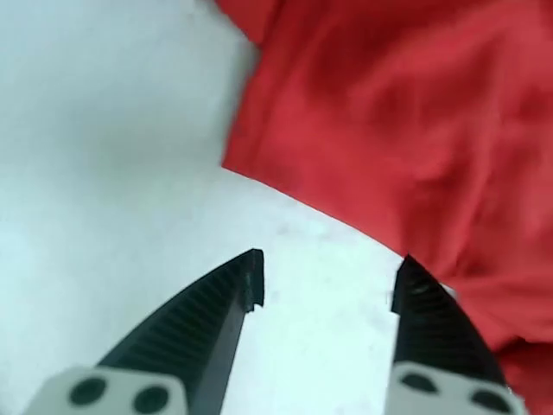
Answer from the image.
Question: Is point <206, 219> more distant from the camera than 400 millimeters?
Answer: no

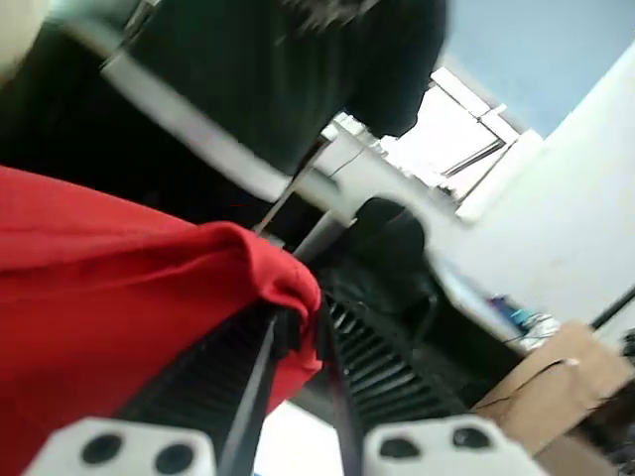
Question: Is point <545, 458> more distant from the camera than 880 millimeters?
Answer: yes

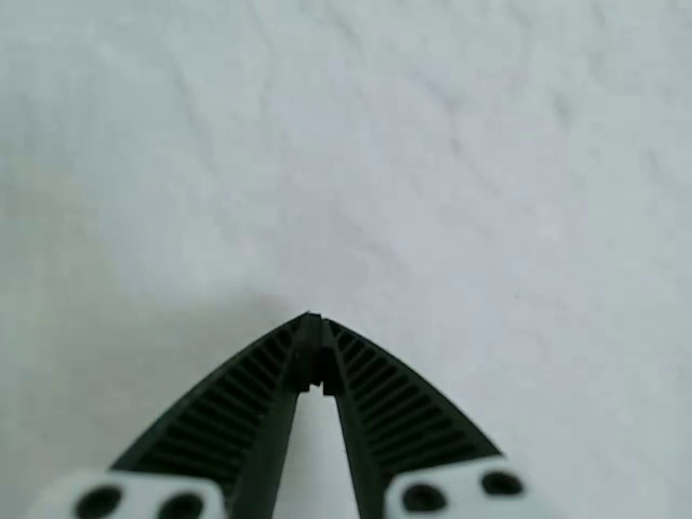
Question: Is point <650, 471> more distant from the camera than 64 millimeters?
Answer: yes

